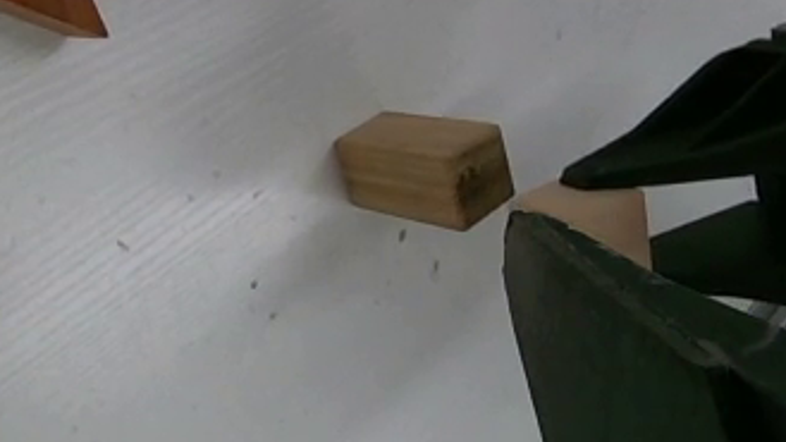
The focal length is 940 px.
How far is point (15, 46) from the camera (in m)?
0.289
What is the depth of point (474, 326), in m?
0.428
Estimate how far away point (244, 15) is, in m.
0.338
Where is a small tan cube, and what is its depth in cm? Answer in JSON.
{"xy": [433, 170], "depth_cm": 32.7}
